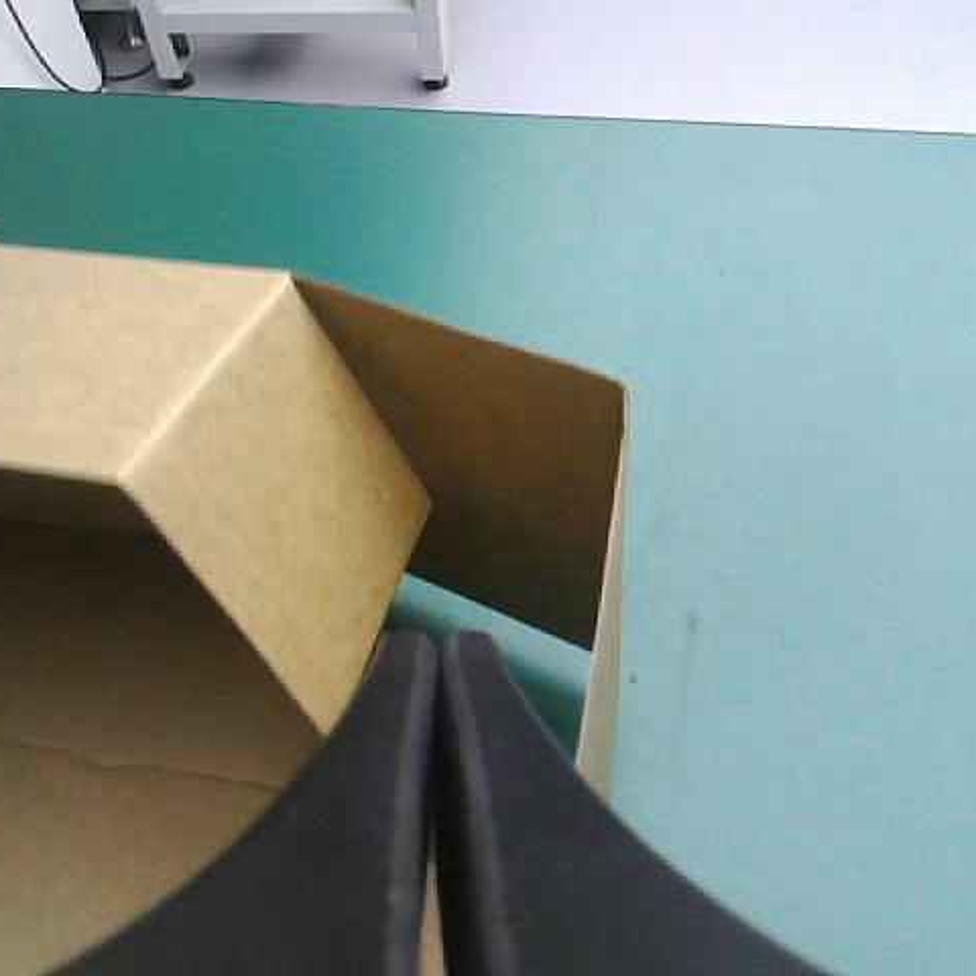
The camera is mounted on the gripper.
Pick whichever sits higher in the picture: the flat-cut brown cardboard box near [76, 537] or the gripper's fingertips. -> The flat-cut brown cardboard box near [76, 537].
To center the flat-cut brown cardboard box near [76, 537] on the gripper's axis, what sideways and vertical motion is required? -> Left: 16.4 cm and down: 13.5 cm.
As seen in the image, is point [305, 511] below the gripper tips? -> No.
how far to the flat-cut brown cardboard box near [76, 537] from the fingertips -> 38.3 cm.
